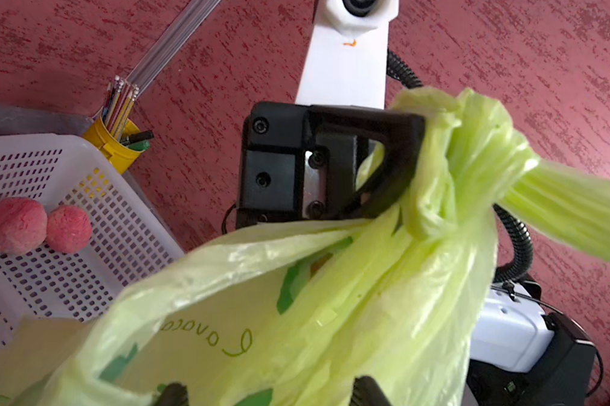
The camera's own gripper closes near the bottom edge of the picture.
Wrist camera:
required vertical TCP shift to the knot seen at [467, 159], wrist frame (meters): up by 0.04
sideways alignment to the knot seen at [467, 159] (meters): right by 0.06
